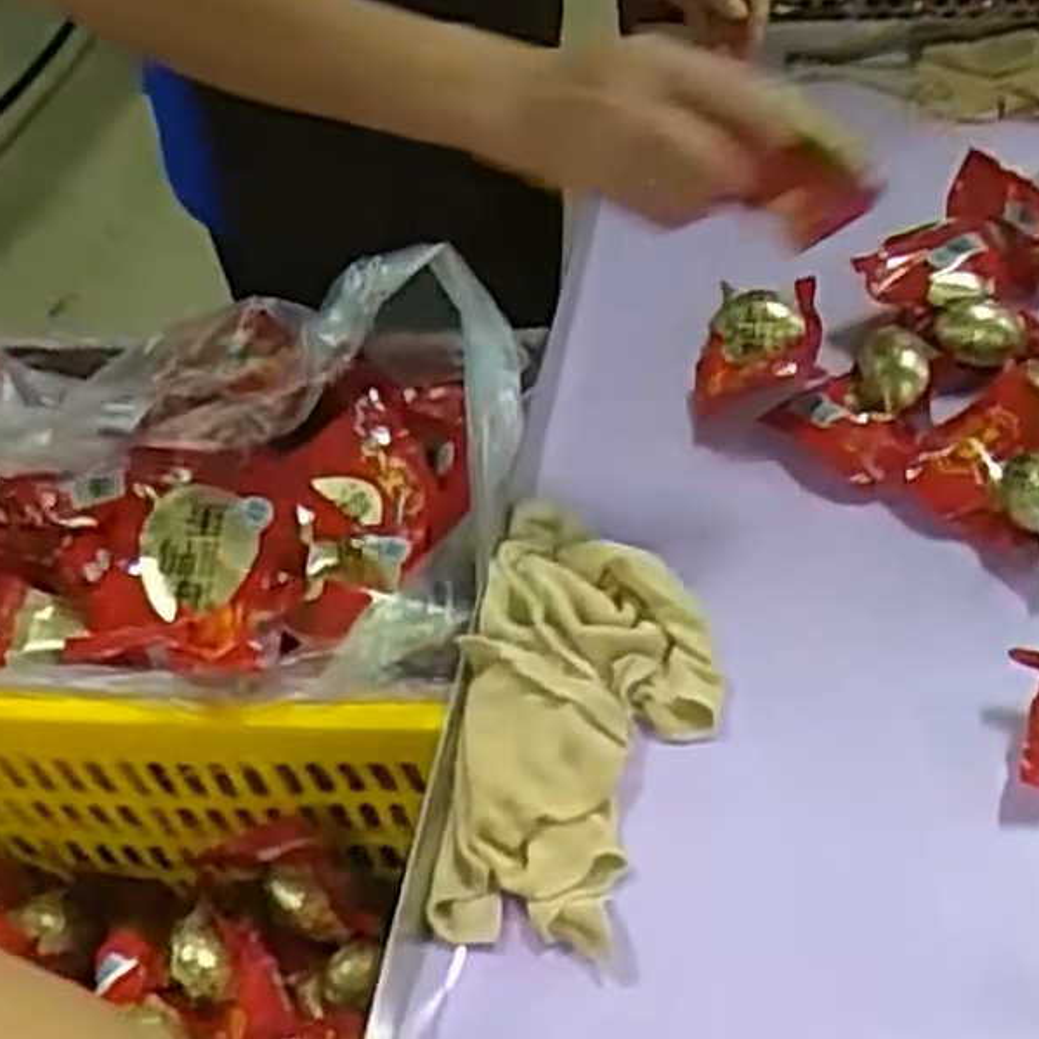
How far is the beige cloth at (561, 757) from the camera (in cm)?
62.1
